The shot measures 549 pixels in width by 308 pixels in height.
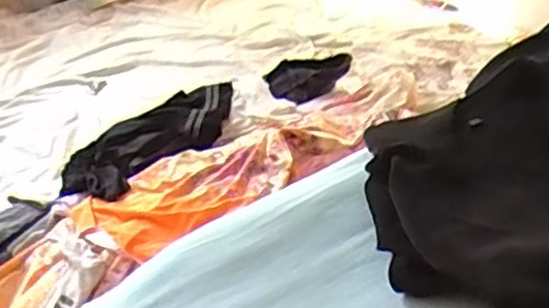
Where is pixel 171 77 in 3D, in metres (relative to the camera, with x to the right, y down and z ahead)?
(-0.289, -0.217, 1.926)

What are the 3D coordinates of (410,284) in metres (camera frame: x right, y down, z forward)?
(0.114, 0.109, 0.550)

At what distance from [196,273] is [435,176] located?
0.239 meters

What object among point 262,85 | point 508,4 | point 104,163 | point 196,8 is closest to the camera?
point 104,163

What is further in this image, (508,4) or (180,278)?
(508,4)

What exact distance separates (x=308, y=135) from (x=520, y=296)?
30.19 inches

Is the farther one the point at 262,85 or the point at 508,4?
the point at 508,4

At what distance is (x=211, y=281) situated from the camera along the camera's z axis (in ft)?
1.962

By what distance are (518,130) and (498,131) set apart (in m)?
0.019

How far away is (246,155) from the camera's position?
47.84 inches

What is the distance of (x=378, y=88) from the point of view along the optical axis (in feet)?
4.935

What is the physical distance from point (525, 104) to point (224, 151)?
2.385 feet

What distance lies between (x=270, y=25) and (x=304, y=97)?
562 millimetres

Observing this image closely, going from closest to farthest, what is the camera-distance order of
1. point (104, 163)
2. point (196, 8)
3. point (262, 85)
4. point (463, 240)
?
1. point (463, 240)
2. point (104, 163)
3. point (262, 85)
4. point (196, 8)

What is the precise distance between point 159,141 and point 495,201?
878 millimetres

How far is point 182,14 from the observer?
2.200m

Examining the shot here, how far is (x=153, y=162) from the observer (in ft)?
4.300

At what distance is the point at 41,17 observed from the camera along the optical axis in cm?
239.6

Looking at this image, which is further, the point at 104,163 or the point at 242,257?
the point at 104,163

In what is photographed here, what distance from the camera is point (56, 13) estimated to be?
7.805ft

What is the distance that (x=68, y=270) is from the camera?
1.120 meters

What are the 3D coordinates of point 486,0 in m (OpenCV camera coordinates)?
(0.613, -0.444, 1.925)

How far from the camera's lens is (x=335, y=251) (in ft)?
2.033
